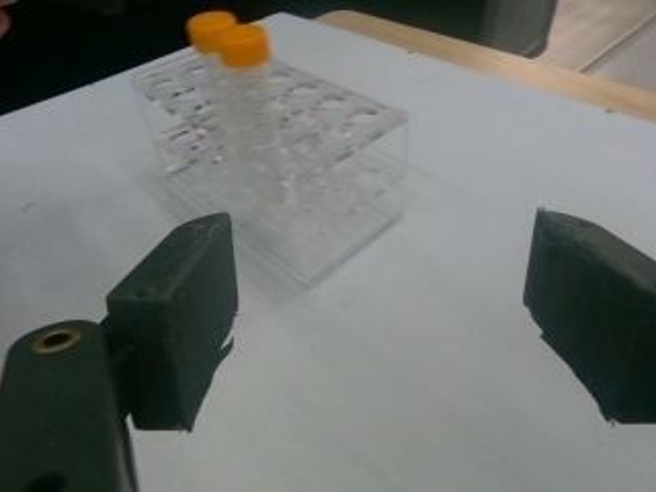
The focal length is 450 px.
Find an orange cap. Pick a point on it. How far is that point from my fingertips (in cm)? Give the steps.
Where the fingertips would meet: pixel (385, 272), depth ~ 11.2 cm
Orange cap: pixel (242, 42), depth ~ 17.8 cm
Ahead = object depth - fingertip depth = 17.8 - 11.2 = 6.6 cm
Right of the fingertips ~ -5.2 cm
Down from the fingertips ~ -8.8 cm
Distance = sqrt(ahead**2 + right**2 + down**2) = sqrt(6.6**2 + (-5.2)**2 + (-8.8)**2) = 12.2 cm
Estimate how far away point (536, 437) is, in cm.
18.3
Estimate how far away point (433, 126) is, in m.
0.354
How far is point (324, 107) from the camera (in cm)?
24.4
